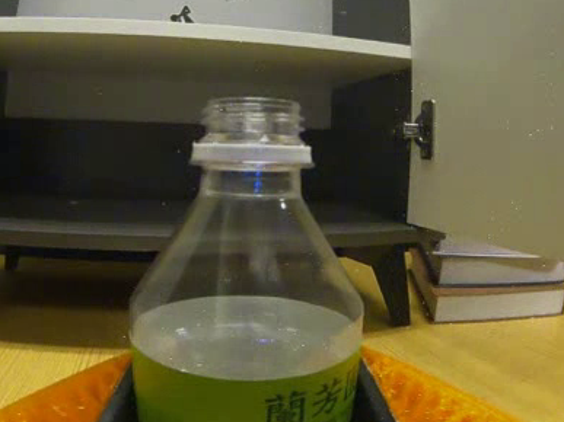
Comparing the spot at (257, 42) and the spot at (101, 406), the smaller distance from the camera belongs to the spot at (101, 406).
Taking depth into account, the spot at (101, 406) and the spot at (372, 16) are twenty-one inches apart.
Out of the spot at (372, 16) and the spot at (331, 364), the one further from the camera is the spot at (372, 16).
